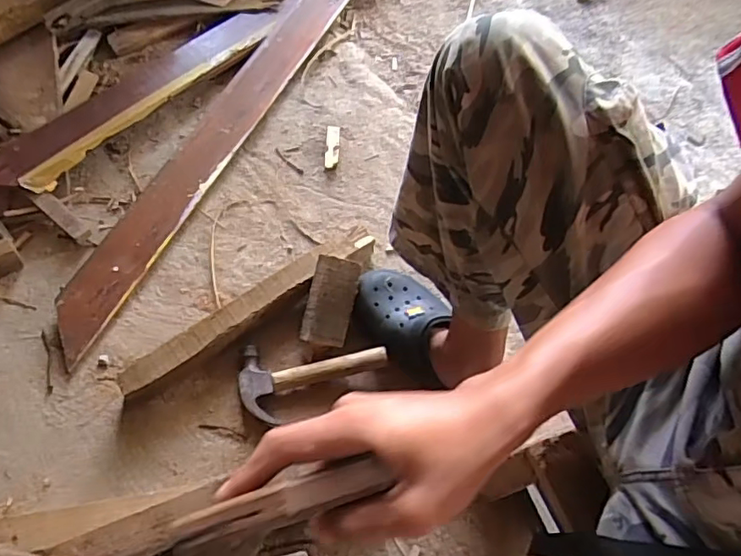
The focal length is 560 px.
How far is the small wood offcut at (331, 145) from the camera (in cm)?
102.5
